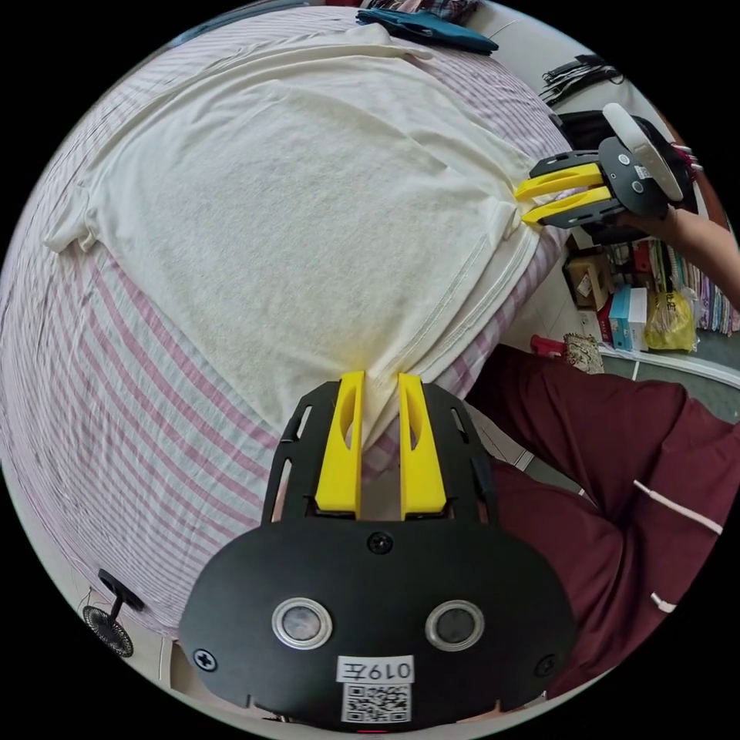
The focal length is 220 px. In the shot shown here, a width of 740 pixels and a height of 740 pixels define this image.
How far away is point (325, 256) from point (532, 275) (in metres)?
0.316

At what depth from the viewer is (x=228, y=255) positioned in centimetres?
17.7

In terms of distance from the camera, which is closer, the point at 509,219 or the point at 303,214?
the point at 303,214

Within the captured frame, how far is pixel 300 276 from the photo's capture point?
0.201 metres

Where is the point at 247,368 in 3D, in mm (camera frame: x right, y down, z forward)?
(-132, -9, 204)

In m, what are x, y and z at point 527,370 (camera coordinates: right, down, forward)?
(0.358, -0.014, 0.432)

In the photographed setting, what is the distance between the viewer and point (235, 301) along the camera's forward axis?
0.618 ft

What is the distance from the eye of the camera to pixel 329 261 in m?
0.205

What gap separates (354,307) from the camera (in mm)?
217

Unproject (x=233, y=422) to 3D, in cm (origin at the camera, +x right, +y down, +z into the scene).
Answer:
(-16.3, 5.3, 21.7)

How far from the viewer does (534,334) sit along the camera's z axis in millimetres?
1332

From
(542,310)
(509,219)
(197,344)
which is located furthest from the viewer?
(542,310)

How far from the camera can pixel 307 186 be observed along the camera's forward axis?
0.182m

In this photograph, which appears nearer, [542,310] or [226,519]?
[226,519]

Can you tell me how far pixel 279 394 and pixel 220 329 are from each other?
0.306 feet

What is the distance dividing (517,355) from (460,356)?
0.347 metres

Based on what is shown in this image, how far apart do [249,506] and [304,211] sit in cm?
37.3

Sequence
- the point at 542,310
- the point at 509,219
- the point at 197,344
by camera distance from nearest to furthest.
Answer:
the point at 197,344 → the point at 509,219 → the point at 542,310

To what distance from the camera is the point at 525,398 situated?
41.3 cm

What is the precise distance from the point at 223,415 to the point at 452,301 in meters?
0.297

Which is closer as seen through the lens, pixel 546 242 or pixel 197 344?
pixel 197 344

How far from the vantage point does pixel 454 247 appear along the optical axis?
0.226 m

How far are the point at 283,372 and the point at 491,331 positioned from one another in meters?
0.266
